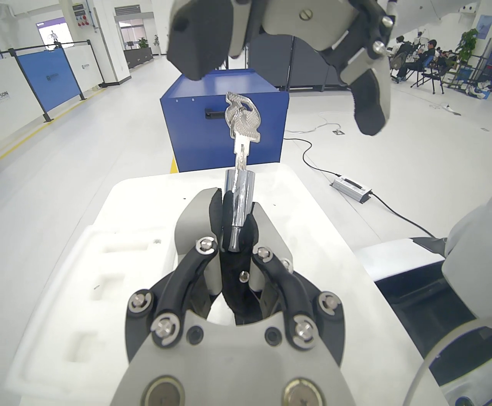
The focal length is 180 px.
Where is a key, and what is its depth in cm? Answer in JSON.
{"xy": [241, 133], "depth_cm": 12.5}
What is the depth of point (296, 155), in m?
1.94
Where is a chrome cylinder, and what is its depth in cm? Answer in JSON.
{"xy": [240, 181], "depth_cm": 11.2}
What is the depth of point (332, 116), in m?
2.74
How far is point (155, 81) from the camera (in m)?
4.90
